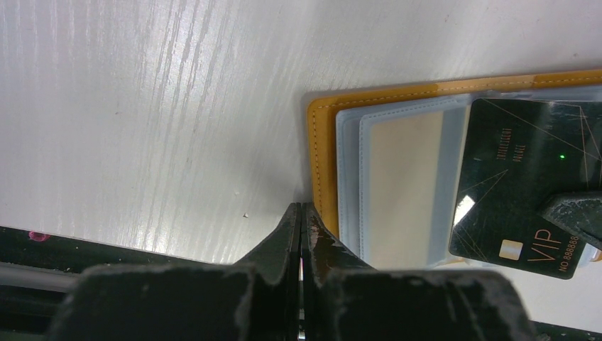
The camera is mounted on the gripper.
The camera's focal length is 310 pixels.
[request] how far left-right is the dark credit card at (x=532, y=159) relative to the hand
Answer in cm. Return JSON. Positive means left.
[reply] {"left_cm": -10.0}
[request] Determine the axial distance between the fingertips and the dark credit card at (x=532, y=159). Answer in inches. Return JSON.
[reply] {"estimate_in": 0.3}
